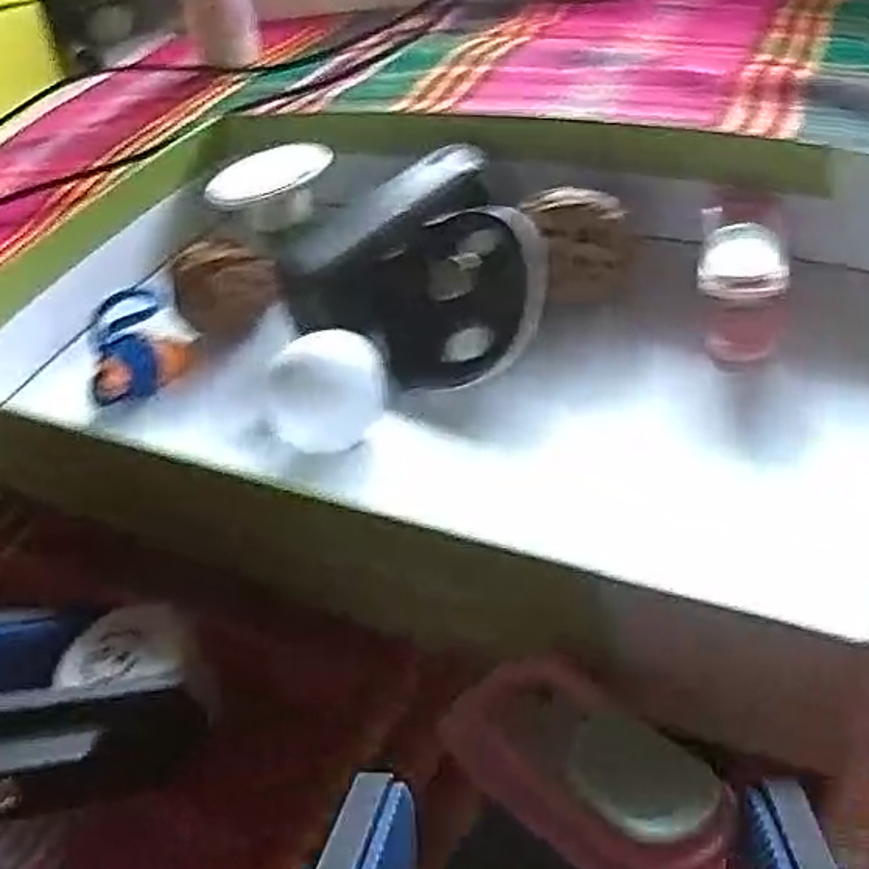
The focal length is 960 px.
(1) the white ball located at (326, 390) broader than 4 centimetres
Answer yes or no.
Solution: No.
(2) What's the camera's distance to the white ball located at (326, 390)? No need to be exact. Spell it out.
Solution: Nineteen centimetres.
